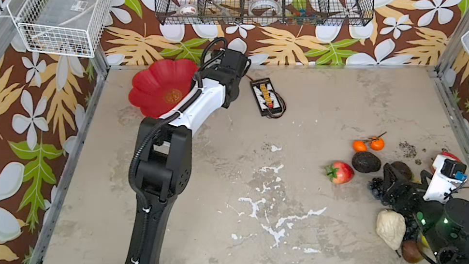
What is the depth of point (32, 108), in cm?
87.0
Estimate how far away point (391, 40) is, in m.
1.18
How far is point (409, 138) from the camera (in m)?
1.06
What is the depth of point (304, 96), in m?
1.15
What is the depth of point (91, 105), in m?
1.18
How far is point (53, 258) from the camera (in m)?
0.85
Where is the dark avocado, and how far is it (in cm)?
(365, 162), 94.3 cm
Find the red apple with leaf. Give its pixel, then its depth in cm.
(339, 172), 93.0 cm
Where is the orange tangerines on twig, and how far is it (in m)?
(376, 143), 1.011 m
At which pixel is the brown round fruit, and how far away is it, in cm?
(412, 253), 80.4 cm
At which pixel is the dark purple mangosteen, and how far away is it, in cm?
(402, 169), 93.4 cm
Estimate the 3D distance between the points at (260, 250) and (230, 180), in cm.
19.9
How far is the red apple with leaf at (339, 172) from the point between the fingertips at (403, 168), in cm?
18.7
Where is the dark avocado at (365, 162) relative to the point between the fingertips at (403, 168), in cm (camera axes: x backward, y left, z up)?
-16.1, 3.4, -1.4
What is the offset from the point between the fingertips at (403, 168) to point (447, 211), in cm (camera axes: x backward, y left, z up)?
20.0, 1.2, -3.4
